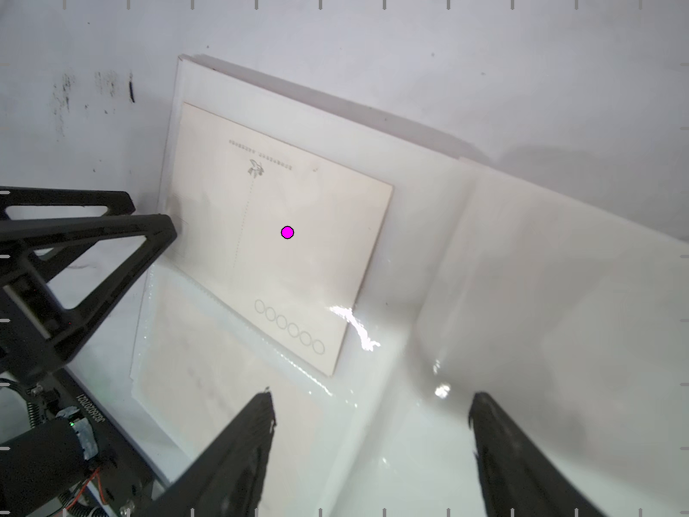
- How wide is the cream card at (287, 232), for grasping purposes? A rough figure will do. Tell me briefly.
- About 10 centimetres.
